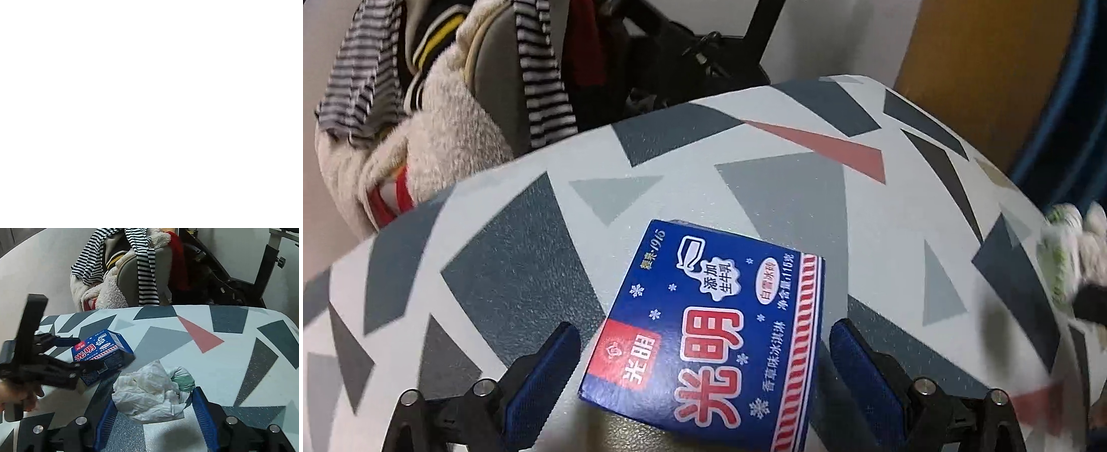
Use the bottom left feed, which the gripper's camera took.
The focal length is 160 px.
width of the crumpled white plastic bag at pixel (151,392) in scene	0.06 m
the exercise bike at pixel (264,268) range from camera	0.49 m
